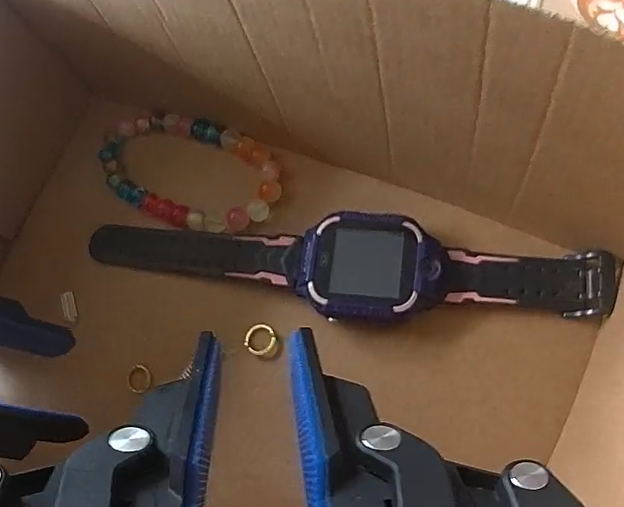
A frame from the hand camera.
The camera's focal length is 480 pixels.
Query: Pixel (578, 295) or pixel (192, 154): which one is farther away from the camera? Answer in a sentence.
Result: Pixel (192, 154) is further away.
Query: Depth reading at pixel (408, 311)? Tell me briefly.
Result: About 6.6 inches.
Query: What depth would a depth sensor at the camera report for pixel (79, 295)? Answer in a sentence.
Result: The depth is 8.3 inches.
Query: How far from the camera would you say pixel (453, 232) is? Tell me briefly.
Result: 7.6 inches, roughly.
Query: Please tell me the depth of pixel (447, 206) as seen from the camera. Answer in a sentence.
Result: The depth is 7.7 inches.
